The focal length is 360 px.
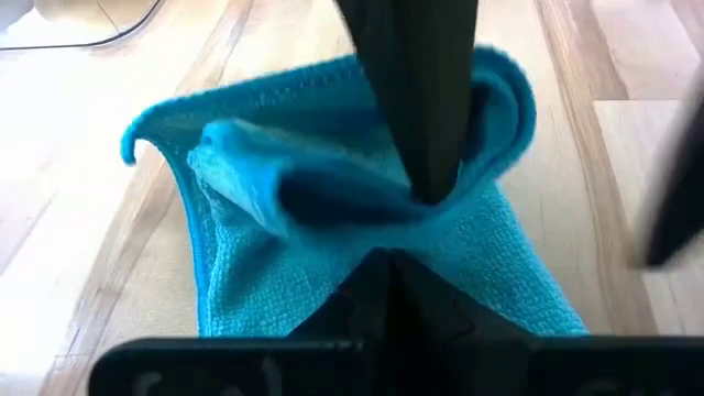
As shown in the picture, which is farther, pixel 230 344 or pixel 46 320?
pixel 46 320

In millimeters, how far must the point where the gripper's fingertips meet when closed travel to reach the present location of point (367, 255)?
11

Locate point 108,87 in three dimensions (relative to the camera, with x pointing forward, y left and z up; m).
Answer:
(0.189, 0.132, 0.061)

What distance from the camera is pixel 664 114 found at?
131 millimetres

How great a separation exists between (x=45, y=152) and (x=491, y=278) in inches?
8.02

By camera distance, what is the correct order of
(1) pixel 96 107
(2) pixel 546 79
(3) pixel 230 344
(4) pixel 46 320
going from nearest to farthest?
(3) pixel 230 344 < (4) pixel 46 320 < (2) pixel 546 79 < (1) pixel 96 107

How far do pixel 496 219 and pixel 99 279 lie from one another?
0.14 metres

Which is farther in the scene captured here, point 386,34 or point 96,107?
point 96,107

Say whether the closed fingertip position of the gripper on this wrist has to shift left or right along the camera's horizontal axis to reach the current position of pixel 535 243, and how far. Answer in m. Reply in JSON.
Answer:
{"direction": "right", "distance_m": 0.047}

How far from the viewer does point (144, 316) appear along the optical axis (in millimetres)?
118

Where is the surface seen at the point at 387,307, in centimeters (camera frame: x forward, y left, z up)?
(7.5, -0.7, -2.2)

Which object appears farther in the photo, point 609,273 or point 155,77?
point 155,77

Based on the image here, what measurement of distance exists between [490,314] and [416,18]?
5.3 cm

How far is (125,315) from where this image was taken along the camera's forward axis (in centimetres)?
11.9

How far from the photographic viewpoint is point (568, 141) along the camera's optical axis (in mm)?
131

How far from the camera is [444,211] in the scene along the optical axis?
11.1 centimetres

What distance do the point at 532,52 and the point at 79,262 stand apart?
0.20 m

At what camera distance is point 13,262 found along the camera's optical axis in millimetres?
137

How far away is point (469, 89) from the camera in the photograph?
72 millimetres

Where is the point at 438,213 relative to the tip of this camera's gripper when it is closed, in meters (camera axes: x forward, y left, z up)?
(0.001, -0.016, 0.015)

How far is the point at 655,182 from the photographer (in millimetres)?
117

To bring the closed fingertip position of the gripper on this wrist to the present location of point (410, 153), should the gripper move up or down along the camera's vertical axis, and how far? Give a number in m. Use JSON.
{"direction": "up", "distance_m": 0.028}

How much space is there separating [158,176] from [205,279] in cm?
6.3

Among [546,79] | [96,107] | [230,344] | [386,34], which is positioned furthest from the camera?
[96,107]

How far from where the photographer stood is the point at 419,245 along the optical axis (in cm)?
10.8

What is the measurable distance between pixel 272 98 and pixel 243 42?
4.76 inches

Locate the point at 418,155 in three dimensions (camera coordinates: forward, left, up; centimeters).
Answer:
(6.7, -1.2, 0.9)
